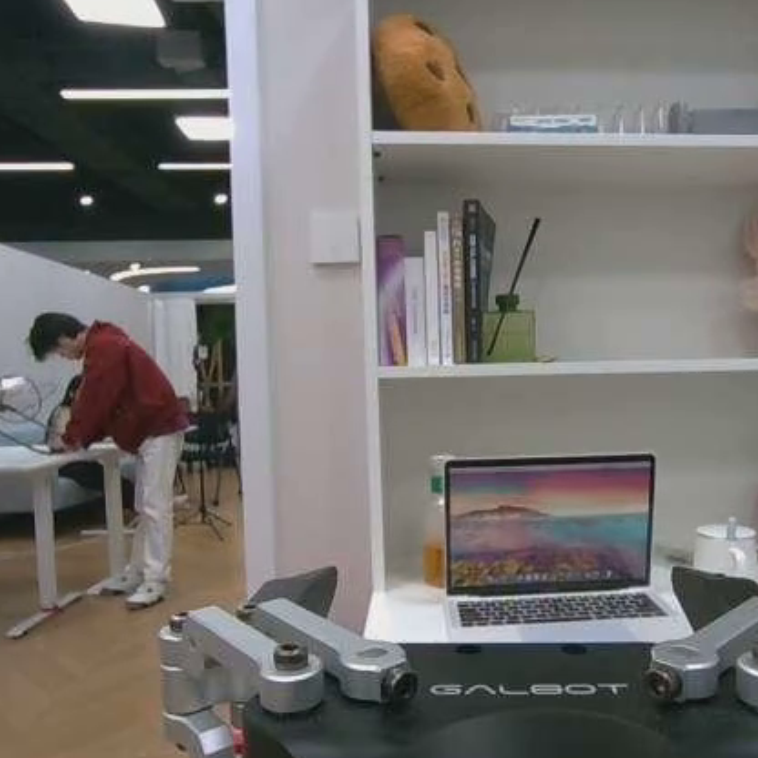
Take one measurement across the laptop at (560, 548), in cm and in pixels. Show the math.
Physical span ≈ 29.5 cm
Endpoints: (448, 550), (652, 547)
Apparent span = √((652 − 448)² + (550 − 547)²) = 204 px
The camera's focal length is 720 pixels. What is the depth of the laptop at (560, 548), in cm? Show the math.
Distance from the camera = focal length × physical span / apparent span = 720 × 29.5 / 204 = 104.1 cm
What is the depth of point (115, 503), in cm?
383.0
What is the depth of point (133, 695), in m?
2.454
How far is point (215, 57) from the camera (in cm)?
531.5
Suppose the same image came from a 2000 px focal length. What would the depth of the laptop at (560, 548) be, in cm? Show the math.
Distance from the camera = focal length × physical span / apparent span = 2000 × 29.5 / 204 = 289.2 cm
